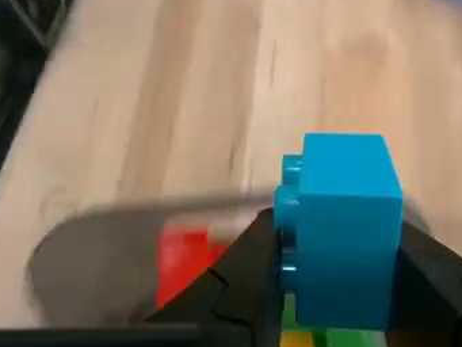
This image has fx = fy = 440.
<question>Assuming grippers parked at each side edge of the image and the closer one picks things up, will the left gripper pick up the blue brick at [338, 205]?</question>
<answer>No</answer>
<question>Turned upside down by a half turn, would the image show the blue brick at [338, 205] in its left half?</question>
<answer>Yes</answer>
